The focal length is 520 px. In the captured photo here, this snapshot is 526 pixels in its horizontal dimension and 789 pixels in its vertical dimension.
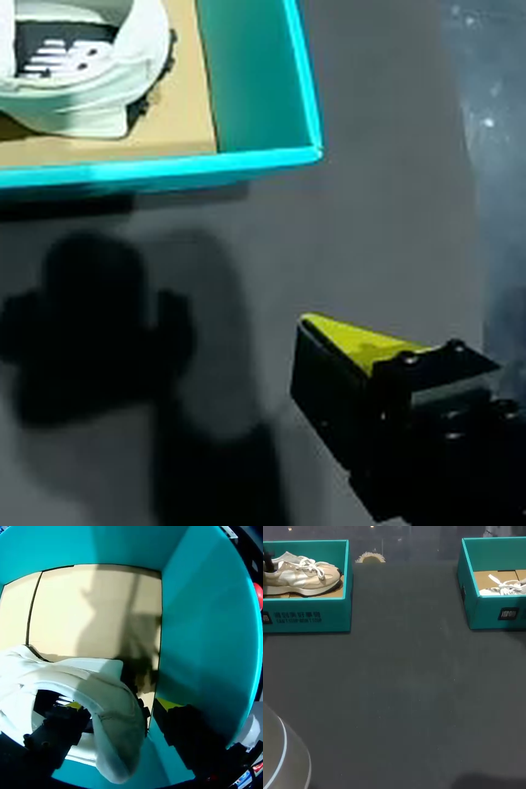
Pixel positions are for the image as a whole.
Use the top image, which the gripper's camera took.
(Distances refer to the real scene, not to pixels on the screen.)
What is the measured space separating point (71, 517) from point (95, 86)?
0.323m

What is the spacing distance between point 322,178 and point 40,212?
0.227m

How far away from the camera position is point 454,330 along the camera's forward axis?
500mm

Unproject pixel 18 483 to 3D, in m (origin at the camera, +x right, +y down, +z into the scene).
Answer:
(-0.168, 0.177, 0.338)

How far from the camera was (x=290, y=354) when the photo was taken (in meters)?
0.417

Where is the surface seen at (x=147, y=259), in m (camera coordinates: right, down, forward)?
(-0.083, -0.002, 0.368)

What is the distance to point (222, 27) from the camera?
0.331 meters

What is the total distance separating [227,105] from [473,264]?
0.316 metres

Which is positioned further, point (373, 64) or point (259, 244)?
point (373, 64)

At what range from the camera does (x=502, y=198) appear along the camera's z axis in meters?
1.645

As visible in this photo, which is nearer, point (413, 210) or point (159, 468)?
point (159, 468)

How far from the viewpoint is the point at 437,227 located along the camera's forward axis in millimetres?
484

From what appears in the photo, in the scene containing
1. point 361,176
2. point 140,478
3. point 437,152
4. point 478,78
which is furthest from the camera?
point 478,78

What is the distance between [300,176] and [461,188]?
19.2cm

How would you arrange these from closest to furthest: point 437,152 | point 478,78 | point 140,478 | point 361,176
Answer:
point 140,478, point 361,176, point 437,152, point 478,78

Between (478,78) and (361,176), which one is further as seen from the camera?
(478,78)

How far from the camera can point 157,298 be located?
0.373 m

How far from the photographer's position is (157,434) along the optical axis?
379 mm

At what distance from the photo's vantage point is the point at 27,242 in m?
0.332

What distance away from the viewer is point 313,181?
42.3 centimetres

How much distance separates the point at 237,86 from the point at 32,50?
0.451ft

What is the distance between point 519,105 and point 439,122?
1505 millimetres

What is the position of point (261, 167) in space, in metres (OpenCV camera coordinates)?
(0.000, -0.046, 0.250)
